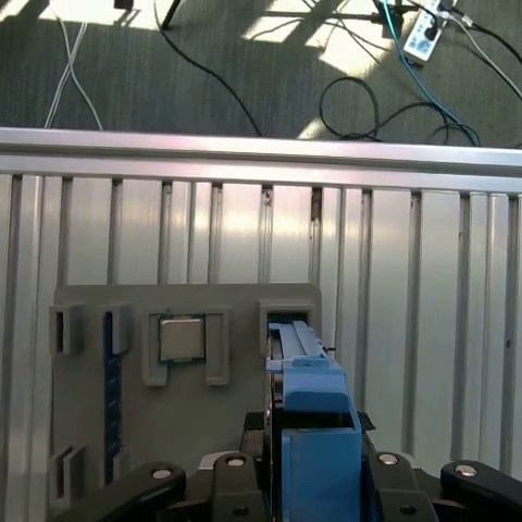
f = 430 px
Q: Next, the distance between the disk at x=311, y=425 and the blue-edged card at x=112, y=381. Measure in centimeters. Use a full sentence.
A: The 3D distance between the disk at x=311, y=425 and the blue-edged card at x=112, y=381 comes to 23.6 cm.
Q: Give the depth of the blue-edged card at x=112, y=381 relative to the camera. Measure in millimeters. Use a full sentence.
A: Relative to the camera, the blue-edged card at x=112, y=381 sits at a depth of 316 mm.
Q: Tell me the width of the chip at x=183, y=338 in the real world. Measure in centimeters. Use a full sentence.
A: For the chip at x=183, y=338, the width is 3.2 cm.
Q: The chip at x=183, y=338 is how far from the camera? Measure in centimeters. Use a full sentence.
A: The range from the camera to the chip at x=183, y=338 is 32.4 cm.
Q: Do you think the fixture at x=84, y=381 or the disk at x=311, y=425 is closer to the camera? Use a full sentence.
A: When the fixture at x=84, y=381 and the disk at x=311, y=425 are compared by distance to the camera, the closer is the disk.
